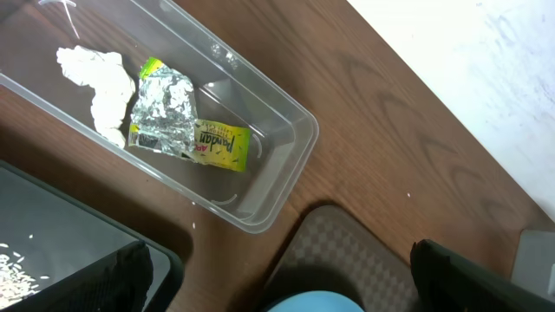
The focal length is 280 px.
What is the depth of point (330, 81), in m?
0.432
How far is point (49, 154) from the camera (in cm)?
27.0
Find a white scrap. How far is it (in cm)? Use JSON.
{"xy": [91, 68], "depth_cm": 26.4}
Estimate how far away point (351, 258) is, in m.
0.391
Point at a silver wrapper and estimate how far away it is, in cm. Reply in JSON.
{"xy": [165, 109], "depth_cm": 29.0}
